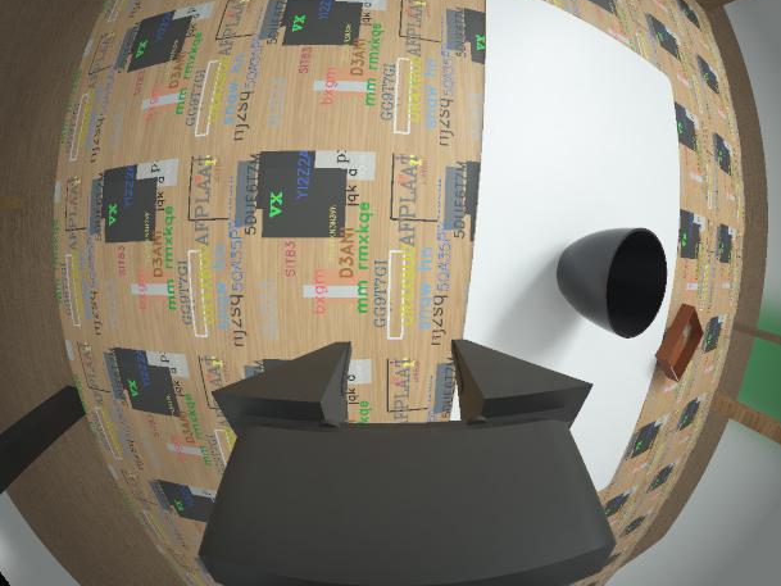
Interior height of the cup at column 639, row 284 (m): 0.078 metres
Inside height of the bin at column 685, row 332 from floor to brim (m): 0.023 metres
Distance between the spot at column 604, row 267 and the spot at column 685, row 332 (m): 0.335 metres
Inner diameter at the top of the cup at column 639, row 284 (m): 0.088 metres
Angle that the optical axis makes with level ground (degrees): 76°
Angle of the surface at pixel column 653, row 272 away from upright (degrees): 2°
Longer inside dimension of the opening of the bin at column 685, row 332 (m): 0.089 metres
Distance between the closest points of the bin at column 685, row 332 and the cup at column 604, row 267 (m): 0.171 metres
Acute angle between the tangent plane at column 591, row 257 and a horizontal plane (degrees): 86°
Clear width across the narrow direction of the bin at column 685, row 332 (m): 0.072 metres
